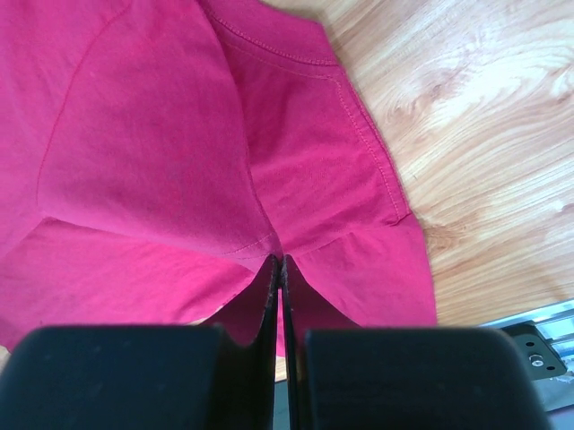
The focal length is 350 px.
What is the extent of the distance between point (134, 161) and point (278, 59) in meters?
0.107

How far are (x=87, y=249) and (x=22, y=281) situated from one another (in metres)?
0.140

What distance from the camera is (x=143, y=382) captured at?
0.031 meters

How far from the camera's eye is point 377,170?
22.2cm

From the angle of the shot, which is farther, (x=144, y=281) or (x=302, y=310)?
(x=144, y=281)

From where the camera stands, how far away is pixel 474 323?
0.301 metres

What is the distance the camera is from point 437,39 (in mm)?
174

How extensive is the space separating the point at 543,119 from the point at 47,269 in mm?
460

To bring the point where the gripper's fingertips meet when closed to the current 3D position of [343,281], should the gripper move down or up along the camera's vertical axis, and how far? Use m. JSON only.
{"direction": "down", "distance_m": 0.037}

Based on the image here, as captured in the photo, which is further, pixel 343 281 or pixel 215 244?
pixel 343 281

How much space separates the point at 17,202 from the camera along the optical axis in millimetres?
310

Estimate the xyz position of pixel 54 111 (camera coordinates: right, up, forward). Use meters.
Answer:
(-0.160, 0.072, 0.240)

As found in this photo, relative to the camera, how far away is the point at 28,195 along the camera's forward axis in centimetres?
30.2

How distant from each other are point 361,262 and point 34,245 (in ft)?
1.083

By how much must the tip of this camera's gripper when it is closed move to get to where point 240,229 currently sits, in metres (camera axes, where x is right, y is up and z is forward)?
(-0.022, 0.011, 0.043)

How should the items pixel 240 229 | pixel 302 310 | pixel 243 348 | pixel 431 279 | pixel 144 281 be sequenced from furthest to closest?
pixel 144 281, pixel 431 279, pixel 240 229, pixel 302 310, pixel 243 348

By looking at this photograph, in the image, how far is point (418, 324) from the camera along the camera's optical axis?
11.94 inches

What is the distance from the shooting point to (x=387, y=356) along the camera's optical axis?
1.26 inches

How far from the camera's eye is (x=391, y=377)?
0.031m

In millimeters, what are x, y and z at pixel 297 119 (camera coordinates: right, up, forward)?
(9, 57, 212)

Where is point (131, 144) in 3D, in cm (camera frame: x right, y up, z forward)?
(-9.4, 4.3, 21.6)

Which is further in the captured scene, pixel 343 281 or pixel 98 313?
pixel 98 313

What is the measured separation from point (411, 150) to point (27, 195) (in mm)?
318

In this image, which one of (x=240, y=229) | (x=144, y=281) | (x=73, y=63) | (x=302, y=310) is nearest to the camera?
(x=302, y=310)

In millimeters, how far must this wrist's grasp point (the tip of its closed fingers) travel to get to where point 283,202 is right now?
112

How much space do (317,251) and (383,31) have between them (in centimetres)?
16.1

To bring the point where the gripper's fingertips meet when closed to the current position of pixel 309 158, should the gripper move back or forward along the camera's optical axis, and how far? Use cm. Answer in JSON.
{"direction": "forward", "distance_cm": 8.0}
